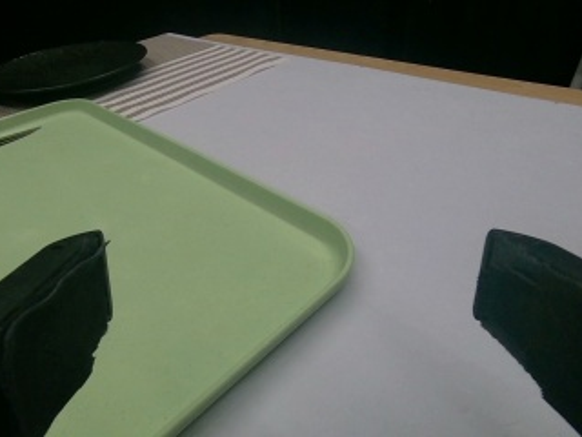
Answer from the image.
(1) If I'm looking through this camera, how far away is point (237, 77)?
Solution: 472 millimetres
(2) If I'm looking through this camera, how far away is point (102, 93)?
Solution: 450 millimetres
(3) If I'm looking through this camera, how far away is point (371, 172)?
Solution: 292 millimetres
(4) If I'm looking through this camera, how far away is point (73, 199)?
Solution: 267 millimetres
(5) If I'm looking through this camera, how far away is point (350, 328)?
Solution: 185 millimetres
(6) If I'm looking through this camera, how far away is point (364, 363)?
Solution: 170 millimetres
